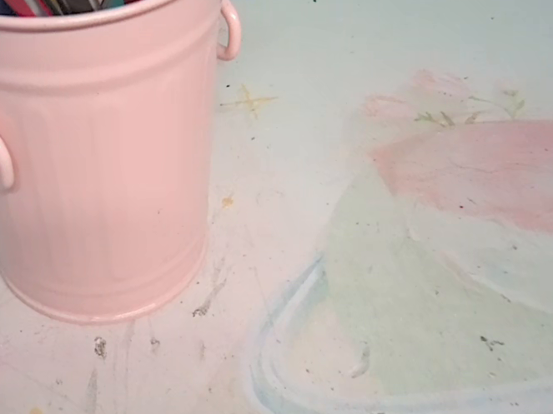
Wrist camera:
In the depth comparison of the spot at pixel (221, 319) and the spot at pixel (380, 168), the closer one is the spot at pixel (221, 319).
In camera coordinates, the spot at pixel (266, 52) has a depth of 13.0 in.
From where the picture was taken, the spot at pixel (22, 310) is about 7.7 in away.
